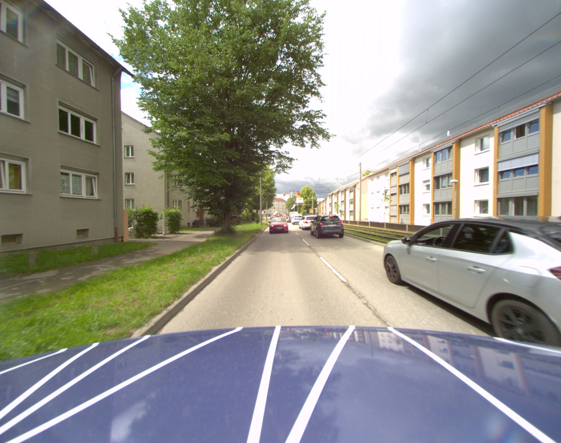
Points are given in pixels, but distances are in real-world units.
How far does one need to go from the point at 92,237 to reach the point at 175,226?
7498 mm

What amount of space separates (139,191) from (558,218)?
31.4 m

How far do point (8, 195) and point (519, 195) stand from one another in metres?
26.4

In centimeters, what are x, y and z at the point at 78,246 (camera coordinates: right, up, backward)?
(-883, -107, -944)

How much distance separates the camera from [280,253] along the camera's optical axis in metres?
10.3

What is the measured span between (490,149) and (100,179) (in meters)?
26.3

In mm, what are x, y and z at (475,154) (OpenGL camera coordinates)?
(16570, 5715, -18624)

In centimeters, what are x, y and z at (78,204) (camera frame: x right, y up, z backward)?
(-880, 75, -941)

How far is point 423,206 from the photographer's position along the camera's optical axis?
25.4 metres

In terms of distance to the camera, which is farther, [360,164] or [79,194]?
[360,164]

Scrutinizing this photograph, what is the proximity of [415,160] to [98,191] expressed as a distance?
30.5m

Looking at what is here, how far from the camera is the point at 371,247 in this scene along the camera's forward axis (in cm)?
1091

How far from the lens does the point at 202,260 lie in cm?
762

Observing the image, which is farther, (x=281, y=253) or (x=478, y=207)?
(x=478, y=207)

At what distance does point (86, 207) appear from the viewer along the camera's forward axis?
32.0 feet

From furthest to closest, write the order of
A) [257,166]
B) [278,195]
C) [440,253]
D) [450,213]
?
1. [278,195]
2. [450,213]
3. [257,166]
4. [440,253]

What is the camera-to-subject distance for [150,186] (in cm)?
2079

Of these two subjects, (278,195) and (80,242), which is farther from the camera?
(278,195)

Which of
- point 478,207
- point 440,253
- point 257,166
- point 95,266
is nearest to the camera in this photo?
point 440,253

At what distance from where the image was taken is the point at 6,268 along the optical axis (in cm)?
604

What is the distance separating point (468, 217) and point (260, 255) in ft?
66.4

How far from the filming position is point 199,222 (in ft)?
85.5

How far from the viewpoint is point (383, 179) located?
35.3m
